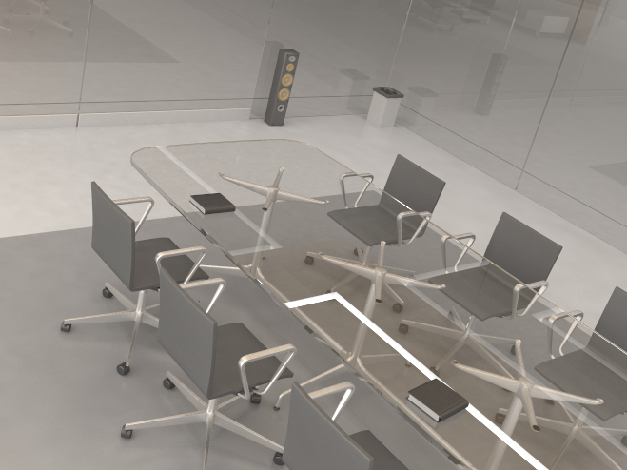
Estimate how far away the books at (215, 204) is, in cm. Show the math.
Edge pixels: (190, 197), (235, 208)
Physical span ≈ 23.6 cm
Span in the image = sqrt((235 - 190)^2 + (208 - 197)^2) = 46 px
Focal length ≈ 840 px
Depth = focal length * physical span / span in the image = 840 * 23.6 / 46 = 431.0 cm
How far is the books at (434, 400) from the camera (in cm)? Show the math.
Edge pixels: (408, 393), (468, 405)
Physical span ≈ 22.9 cm
Span in the image = sqrt((468 - 408)^2 + (405 - 393)^2) = 61 px
Depth = focal length * physical span / span in the image = 840 * 22.9 / 61 = 315.3 cm
